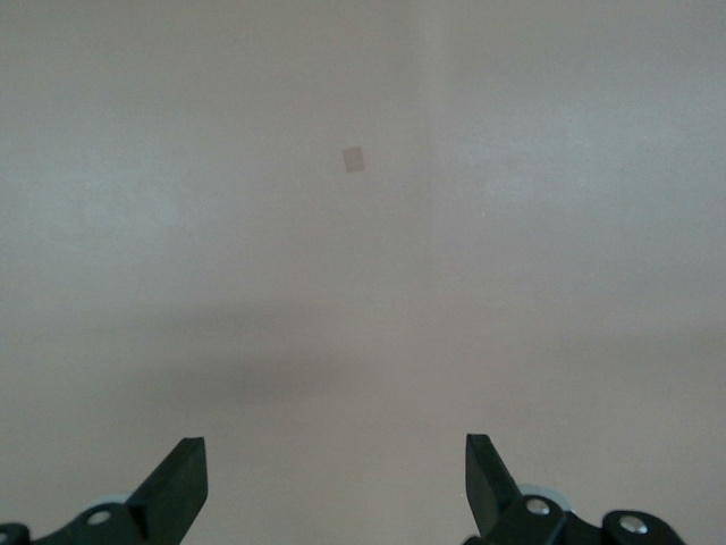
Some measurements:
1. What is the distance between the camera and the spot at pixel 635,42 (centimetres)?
~52 cm
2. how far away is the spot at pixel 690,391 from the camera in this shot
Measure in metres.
~0.57 m
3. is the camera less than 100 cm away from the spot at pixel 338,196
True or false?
true
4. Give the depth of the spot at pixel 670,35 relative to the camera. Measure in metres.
~0.52 m
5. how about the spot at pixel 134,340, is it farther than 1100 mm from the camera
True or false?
false
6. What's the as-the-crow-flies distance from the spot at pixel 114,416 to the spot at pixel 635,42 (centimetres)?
~83 cm
